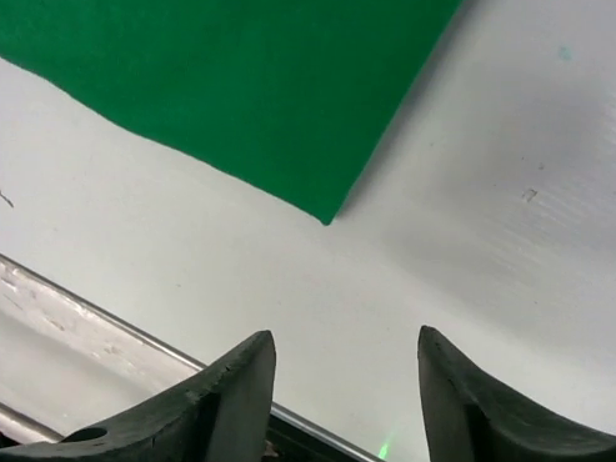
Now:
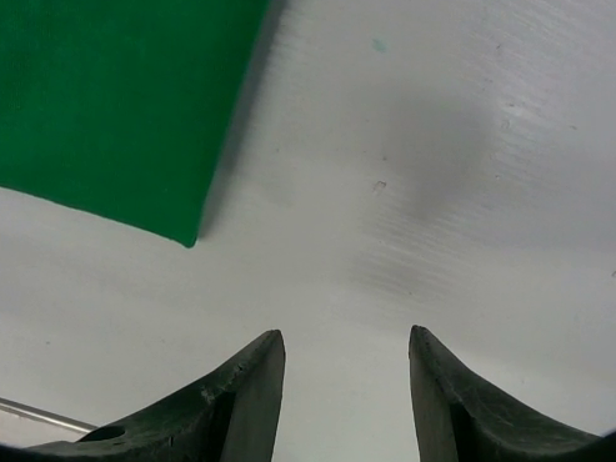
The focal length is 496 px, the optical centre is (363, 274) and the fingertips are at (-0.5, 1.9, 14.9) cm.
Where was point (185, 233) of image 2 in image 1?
[325, 211]
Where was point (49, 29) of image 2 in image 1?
[243, 11]
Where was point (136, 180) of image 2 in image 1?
[291, 158]
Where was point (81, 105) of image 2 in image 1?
[257, 83]
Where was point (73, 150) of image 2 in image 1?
[239, 123]
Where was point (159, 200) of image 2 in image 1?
[308, 179]
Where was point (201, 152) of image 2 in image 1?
[359, 141]
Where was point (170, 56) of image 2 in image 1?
[350, 46]
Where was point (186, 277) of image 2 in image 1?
[316, 250]
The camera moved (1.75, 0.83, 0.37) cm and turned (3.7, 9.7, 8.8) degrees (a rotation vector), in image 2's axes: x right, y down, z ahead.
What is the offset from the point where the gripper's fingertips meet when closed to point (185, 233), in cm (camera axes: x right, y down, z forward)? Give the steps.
In image 1: (325, 211)
Lens distortion: small
Corrected for the turn = (325, 211) rotated by (-3.7, -9.7, -8.8) degrees = (232, 255)
Shift in x = 232 − 185 = 47 px
Pixels from centre = 232 − 363 = -131 px
Depth = (focal length × move right − pixels from centre × move ahead) ÷ shift = (496 × 1.75 − (-131) × 0.37) ÷ 47 = (868 − (-48.47)) ÷ 47 = 916.47 ÷ 47 = 19.5 cm
Right of the camera = (x − centre x) × depth ÷ focal length = (185 − 363) × 19.5 ÷ 496 = -7.0 cm
Down from the camera = (y − centre y) × depth ÷ focal length = (233 − 274) × 19.5 ÷ 496 = -1.6 cm
Offset = (right, down, depth) − fingertips = (-7.0, -1.6, 19.5) − (-0.5, 1.9, 14.9) = (-6.5, -3.5, 4.6) cm
Would the fingertips close on that exact spot? no
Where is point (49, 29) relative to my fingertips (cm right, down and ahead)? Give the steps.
In image 1: (243, 11)
Lens distortion: small
Corrected for the turn = (243, 11) rotated by (-3.7, -9.7, -8.8) degrees = (116, 64)
Shift in x = 116 − 49 = 67 px
Pixels from centre = 116 − 363 = -247 px
Depth = (focal length × move right − pixels from centre × move ahead) ÷ shift = (496 × 1.75 − (-247) × 0.37) ÷ 67 = (868 − (-91.39)) ÷ 67 = 959.39 ÷ 67 = 14.3 cm
Right of the camera ≈ -9.2 cm
Down from the camera ≈ -7.2 cm
Offset = (right, down, depth) − fingertips = (-9.2, -7.2, 14.3) − (-0.5, 1.9, 14.9) = (-8.7, -9.1, -0.6) cm
Would the fingertips close on that exact spot? no
